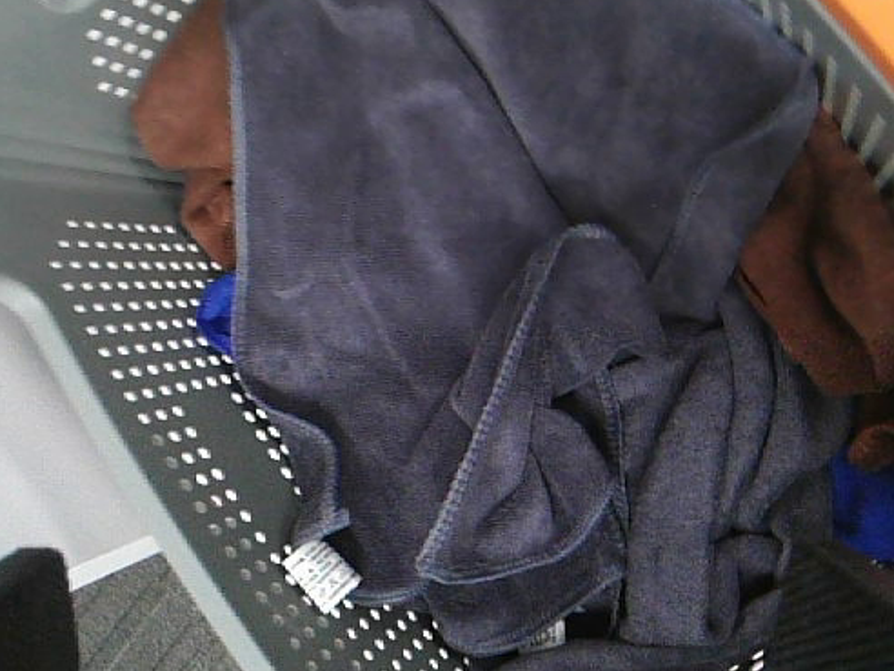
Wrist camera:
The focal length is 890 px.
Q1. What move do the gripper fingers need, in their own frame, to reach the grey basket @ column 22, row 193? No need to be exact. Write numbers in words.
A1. Left sixteen centimetres; up one centimetre; forward twenty-seven centimetres.

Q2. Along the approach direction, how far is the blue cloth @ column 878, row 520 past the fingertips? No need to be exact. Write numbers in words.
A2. Seventeen centimetres.

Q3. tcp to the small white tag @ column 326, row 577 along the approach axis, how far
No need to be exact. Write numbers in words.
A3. Nineteen centimetres.

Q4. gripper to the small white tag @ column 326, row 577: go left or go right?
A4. Left.

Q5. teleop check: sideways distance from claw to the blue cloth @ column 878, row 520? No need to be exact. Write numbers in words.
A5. Right sixteen centimetres.

